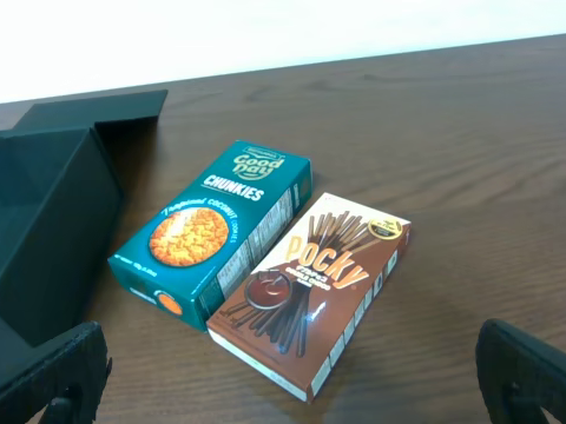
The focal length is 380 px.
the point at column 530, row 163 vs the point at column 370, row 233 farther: The point at column 530, row 163.
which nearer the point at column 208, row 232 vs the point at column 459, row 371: The point at column 459, row 371.
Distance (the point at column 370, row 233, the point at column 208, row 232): 0.12 m.
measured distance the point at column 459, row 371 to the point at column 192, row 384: 0.16 m.
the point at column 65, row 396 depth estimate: 0.08 m.
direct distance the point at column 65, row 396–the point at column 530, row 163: 0.41 m.
